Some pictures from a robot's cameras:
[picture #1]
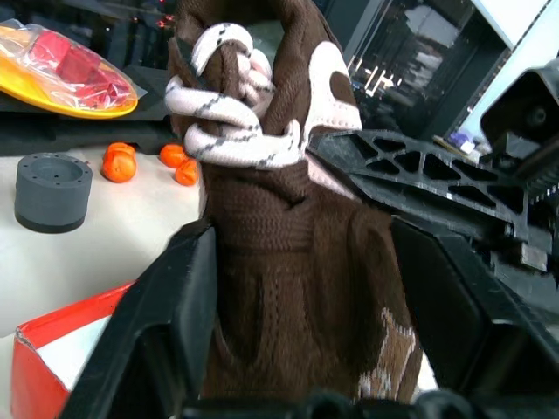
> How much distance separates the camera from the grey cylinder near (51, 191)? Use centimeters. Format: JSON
{"result_cm": 34.4}
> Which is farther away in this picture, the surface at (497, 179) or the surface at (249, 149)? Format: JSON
{"result": "surface at (497, 179)"}
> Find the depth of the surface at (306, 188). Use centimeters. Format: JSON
{"result_cm": 10.2}
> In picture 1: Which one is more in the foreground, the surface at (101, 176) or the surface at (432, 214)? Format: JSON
{"result": "surface at (432, 214)"}
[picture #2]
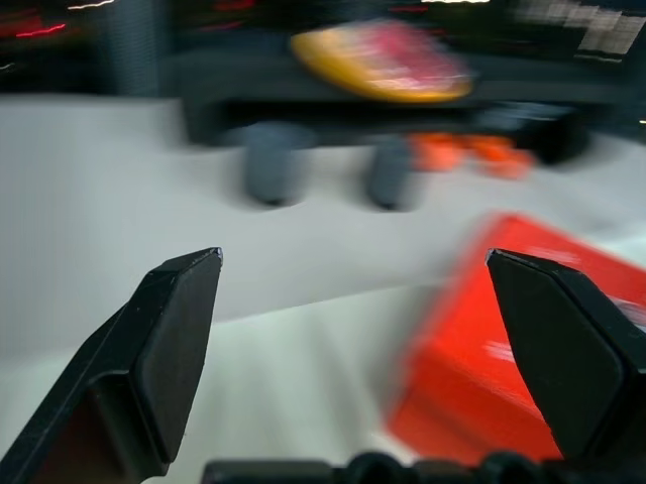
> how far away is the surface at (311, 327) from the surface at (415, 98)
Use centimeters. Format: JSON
{"result_cm": 28.6}
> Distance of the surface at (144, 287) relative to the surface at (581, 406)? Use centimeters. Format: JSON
{"result_cm": 8.1}
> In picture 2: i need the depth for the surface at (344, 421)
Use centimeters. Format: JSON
{"result_cm": 21.1}
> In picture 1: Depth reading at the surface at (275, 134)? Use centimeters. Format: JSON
{"result_cm": 9.7}
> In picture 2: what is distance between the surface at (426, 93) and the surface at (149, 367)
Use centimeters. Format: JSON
{"result_cm": 42.3}
